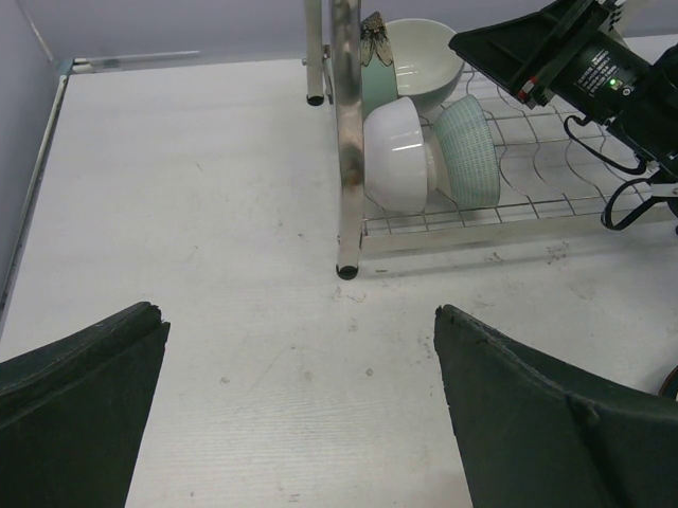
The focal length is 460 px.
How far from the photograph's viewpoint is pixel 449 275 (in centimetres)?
48.8

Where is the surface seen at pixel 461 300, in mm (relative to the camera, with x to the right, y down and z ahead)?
(124, 47, 475)

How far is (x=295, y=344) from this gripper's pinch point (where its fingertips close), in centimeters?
30.6

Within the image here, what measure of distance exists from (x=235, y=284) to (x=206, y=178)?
0.492 feet

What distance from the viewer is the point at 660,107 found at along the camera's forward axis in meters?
0.36

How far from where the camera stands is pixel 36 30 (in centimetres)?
60.8

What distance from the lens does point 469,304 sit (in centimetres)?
47.2

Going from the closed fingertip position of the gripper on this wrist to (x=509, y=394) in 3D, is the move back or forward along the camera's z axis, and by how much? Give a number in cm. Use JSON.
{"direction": "back", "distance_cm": 5.6}

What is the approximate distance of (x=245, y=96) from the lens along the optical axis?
617 millimetres

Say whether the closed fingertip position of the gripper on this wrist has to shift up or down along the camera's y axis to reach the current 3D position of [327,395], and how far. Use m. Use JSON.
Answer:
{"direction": "down", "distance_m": 0.112}

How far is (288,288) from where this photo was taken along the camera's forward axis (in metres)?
0.47

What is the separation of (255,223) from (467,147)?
0.24 meters

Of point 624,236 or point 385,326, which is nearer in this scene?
point 385,326

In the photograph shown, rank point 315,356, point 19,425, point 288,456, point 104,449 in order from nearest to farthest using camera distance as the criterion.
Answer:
point 19,425 → point 104,449 → point 288,456 → point 315,356

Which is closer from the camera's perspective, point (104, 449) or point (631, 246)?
point (104, 449)

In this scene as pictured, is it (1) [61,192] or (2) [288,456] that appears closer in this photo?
(2) [288,456]

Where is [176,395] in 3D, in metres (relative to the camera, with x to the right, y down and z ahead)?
(-0.151, 0.132, 0.416)

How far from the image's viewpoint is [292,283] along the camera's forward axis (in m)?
0.48

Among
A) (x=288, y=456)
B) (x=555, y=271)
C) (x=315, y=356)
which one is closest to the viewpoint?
(x=288, y=456)

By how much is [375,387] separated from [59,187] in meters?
0.44

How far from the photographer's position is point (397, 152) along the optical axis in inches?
15.96

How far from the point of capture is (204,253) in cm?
49.2

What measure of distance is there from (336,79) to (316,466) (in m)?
0.31

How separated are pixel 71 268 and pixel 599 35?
1.772ft

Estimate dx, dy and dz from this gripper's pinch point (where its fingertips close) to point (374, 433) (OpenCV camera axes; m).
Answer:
(0.045, 0.140, 0.257)

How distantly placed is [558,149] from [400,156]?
0.28 m

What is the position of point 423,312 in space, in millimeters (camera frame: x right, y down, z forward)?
(84, 59, 466)
